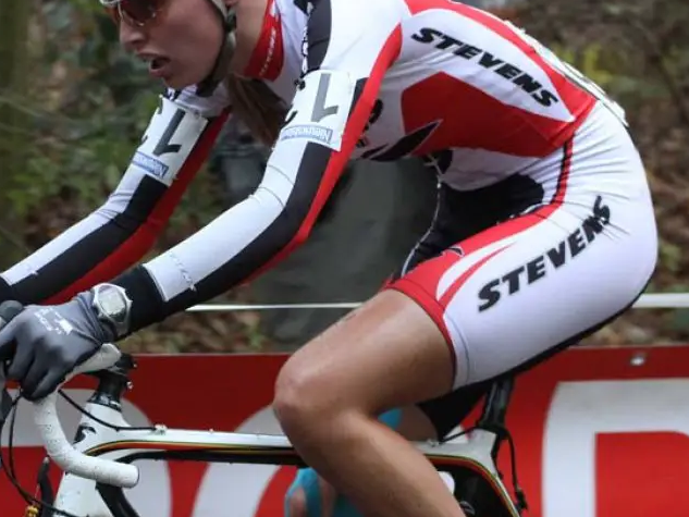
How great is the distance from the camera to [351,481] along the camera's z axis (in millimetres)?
5989

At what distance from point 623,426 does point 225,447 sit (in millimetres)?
2265

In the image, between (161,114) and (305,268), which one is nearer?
(161,114)

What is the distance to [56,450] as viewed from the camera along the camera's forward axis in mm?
5499

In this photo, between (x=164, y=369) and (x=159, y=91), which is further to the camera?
(x=159, y=91)

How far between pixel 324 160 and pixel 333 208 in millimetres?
3314

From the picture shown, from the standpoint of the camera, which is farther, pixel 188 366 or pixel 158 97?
pixel 158 97

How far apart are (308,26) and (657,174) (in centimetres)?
1173

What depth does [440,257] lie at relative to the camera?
6.33 m

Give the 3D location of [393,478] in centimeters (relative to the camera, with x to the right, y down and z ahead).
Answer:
(9, 41, 604)

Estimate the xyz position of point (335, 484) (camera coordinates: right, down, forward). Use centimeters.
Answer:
(-2, 42, 608)

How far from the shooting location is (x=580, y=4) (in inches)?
674

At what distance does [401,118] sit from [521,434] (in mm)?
1797

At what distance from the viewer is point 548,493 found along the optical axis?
26.9 feet

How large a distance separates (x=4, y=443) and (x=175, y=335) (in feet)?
19.5

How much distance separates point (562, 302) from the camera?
6.35 m

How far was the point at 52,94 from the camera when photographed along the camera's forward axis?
13686 mm

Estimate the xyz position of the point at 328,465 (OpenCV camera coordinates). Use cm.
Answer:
(-3, 38, 596)

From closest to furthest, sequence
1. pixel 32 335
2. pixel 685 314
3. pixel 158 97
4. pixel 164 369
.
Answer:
pixel 32 335
pixel 164 369
pixel 158 97
pixel 685 314

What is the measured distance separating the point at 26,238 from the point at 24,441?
21.8 feet

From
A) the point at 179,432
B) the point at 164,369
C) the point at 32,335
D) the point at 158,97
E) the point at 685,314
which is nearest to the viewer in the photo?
the point at 32,335

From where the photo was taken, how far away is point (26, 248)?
13493 millimetres

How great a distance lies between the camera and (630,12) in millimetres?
17101
